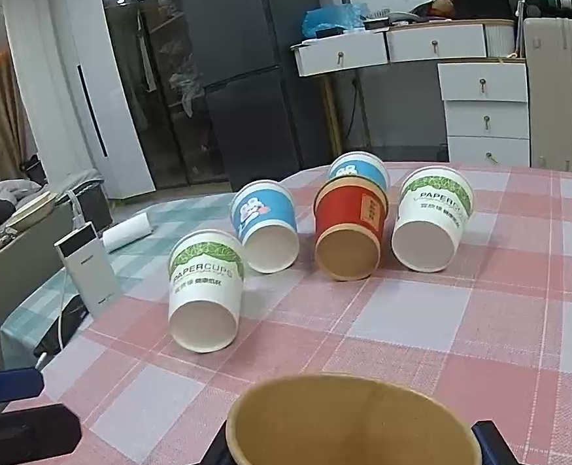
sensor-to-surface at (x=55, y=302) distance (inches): 30.8
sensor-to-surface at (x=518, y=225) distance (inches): 14.5
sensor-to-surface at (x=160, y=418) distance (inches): 10.1
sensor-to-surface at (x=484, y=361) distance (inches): 8.7
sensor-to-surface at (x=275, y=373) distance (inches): 10.3
